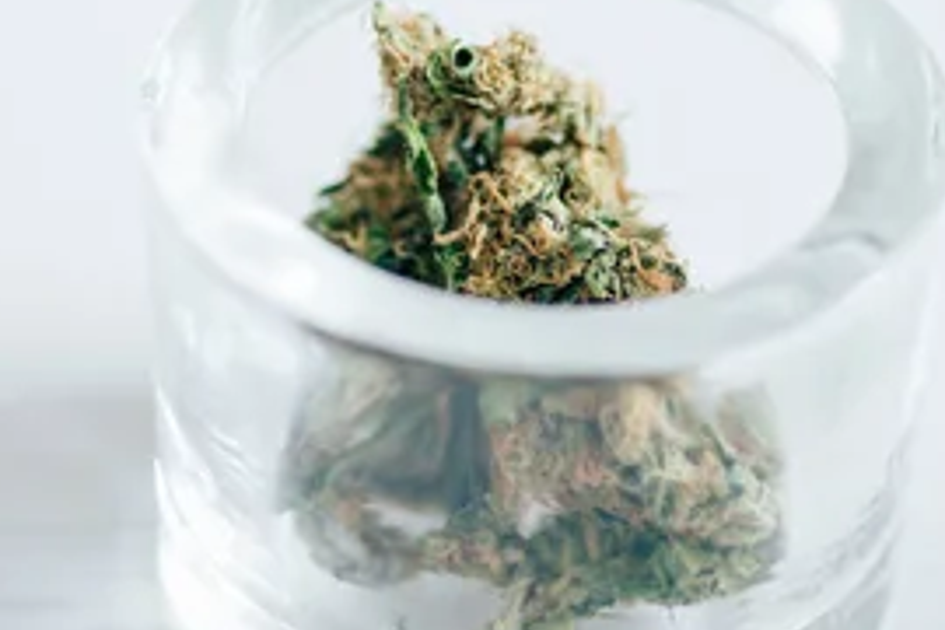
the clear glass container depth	0.27 metres
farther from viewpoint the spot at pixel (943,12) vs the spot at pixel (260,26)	the spot at pixel (943,12)
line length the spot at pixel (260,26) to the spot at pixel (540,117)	0.02 metres
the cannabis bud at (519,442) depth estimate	0.28 metres
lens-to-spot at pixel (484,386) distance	0.27 metres
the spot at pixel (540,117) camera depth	0.29 metres
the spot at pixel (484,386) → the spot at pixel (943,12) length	0.11 metres
